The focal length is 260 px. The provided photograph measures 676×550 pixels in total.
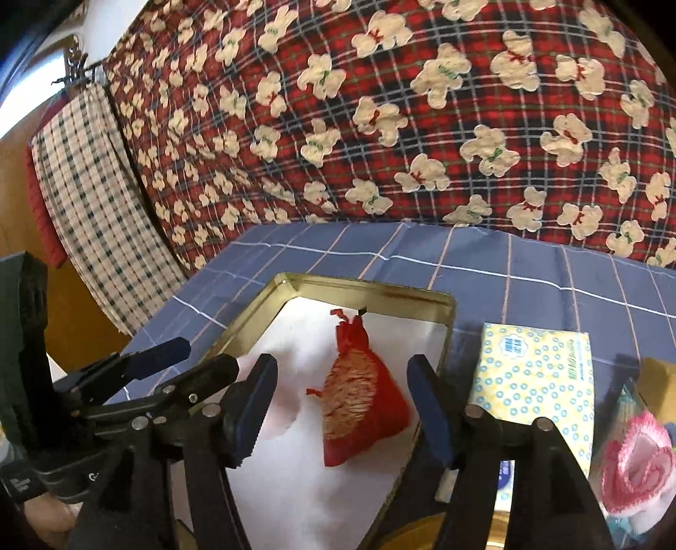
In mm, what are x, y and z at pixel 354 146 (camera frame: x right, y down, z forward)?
(19, -205, 327)

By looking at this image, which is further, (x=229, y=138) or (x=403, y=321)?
(x=229, y=138)

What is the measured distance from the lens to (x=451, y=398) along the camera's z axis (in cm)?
8.1

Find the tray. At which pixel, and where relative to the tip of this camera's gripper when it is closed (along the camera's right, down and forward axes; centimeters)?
[363,292], offset (2.1, -3.5, 12.3)

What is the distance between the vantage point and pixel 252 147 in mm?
399

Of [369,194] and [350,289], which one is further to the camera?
[369,194]

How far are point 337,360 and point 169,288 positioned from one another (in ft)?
3.101

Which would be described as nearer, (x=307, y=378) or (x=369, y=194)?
(x=307, y=378)

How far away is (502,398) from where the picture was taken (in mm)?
122

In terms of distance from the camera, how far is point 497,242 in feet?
0.995

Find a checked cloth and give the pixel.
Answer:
(93, 203)

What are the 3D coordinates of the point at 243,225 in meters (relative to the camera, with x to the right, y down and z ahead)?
(-0.257, -0.174, 0.639)

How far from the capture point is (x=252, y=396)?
0.275 feet

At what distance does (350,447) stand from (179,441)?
0.114 metres

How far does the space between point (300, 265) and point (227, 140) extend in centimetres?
29.8

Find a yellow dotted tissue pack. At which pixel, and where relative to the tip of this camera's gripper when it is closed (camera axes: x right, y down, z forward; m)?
[537,372], offset (0.122, 0.015, -0.007)

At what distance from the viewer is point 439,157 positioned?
0.286 metres

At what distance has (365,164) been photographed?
0.342m

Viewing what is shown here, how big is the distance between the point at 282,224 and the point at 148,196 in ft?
2.065

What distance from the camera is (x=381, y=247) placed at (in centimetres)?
36.7
